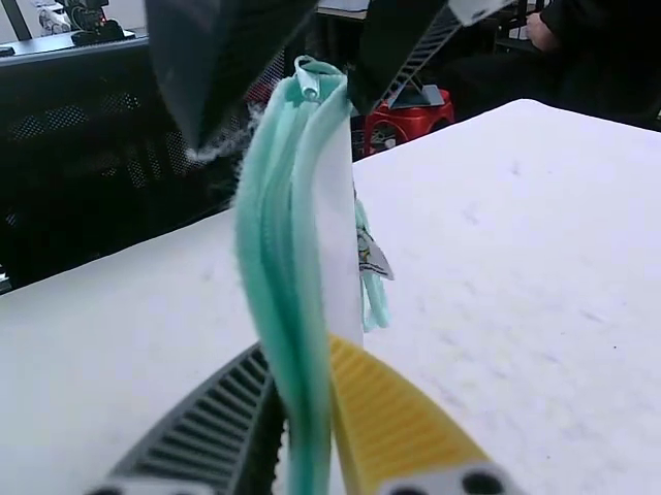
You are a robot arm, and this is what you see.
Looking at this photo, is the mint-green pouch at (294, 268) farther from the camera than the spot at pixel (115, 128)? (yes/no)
No

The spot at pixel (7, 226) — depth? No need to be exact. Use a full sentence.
The spot at pixel (7, 226) is at a depth of 57 cm.

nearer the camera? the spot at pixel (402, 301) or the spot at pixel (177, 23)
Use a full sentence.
Of the spot at pixel (402, 301) and the spot at pixel (177, 23), the one in front from the camera's view is the spot at pixel (177, 23).

